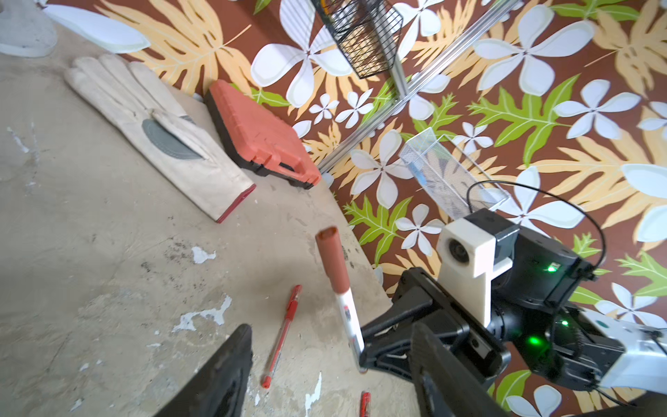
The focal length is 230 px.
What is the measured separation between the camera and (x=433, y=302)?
0.205 meters

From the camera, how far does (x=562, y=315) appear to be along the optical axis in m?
0.229

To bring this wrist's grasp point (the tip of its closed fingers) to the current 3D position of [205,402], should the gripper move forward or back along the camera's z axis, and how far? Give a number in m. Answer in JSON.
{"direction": "back", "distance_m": 0.035}

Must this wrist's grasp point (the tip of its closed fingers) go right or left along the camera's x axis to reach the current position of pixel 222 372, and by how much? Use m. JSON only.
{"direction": "left", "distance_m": 0.033}

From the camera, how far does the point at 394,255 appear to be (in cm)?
76.7

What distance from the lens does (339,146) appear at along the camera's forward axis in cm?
89.5

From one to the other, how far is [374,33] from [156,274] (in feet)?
2.059

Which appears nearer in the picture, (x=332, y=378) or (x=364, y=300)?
(x=332, y=378)

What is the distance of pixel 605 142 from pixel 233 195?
844 mm

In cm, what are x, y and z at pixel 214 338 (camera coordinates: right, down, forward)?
(-11.8, 12.4, 23.4)

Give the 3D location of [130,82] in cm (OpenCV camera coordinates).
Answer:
(-27.8, -15.9, 32.1)

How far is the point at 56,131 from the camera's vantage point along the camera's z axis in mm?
224

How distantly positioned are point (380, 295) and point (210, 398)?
2.066 ft

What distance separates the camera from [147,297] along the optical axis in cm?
20.8

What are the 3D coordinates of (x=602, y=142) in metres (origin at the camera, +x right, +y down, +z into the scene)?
(0.652, -0.144, 0.562)

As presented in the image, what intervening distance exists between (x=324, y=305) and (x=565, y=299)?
0.314 meters

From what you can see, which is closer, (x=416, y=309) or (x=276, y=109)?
(x=416, y=309)

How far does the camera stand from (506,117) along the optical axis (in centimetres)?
66.7

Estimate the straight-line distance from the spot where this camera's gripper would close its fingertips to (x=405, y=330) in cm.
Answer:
11.1

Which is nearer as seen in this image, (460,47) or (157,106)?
(157,106)

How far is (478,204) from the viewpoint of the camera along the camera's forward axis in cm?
66.7

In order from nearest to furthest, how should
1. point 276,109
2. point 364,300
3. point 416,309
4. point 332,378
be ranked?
point 416,309
point 332,378
point 364,300
point 276,109

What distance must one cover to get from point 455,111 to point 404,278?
0.683 meters

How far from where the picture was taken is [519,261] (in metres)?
0.223

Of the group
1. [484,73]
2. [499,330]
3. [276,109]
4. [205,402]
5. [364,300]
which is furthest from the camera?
[484,73]

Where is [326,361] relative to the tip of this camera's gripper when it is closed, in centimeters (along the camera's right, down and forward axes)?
(-0.8, 16.2, 24.6)

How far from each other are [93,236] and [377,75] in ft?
2.373
